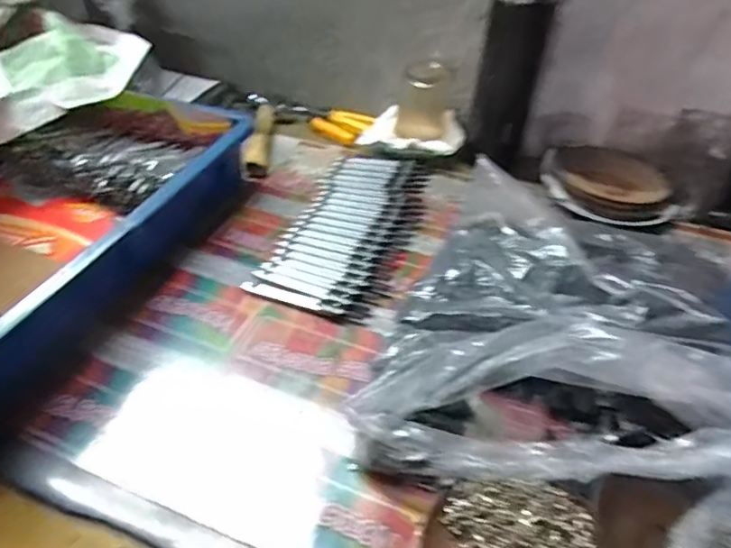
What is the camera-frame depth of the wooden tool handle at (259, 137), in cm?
64.7
